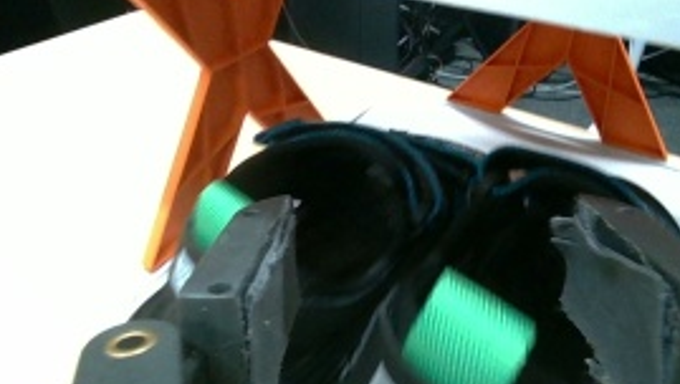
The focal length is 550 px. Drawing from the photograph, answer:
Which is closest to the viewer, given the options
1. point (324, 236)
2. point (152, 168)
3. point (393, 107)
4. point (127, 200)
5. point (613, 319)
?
point (613, 319)

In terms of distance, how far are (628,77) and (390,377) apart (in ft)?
0.886

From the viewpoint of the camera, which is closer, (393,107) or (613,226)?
(613,226)

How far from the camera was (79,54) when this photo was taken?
1.507 feet

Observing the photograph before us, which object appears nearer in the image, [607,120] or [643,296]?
[643,296]

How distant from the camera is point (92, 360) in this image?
0.064m

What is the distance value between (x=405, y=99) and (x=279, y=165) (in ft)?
0.830

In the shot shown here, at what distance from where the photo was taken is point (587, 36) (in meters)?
0.304

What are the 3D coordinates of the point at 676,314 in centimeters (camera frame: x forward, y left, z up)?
(6.9, -4.4, -1.6)

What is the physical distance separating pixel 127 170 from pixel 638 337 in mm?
302

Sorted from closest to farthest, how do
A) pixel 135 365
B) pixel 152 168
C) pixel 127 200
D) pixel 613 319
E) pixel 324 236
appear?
pixel 135 365, pixel 613 319, pixel 324 236, pixel 127 200, pixel 152 168

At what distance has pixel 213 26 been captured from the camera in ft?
0.746

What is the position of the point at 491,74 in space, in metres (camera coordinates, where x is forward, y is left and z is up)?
(0.350, -0.099, 0.076)

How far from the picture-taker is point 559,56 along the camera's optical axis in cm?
32.8

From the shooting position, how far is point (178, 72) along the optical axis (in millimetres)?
433

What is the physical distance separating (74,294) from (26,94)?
21.6 cm

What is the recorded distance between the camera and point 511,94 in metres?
0.358

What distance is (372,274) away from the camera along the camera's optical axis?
148 millimetres

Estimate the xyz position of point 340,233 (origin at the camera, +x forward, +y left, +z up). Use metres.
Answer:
(0.156, 0.000, -0.012)

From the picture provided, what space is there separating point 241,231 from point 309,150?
7.1cm

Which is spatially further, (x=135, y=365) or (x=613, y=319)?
(x=613, y=319)

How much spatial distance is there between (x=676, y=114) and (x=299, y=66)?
1.892m

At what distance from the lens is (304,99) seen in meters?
0.296
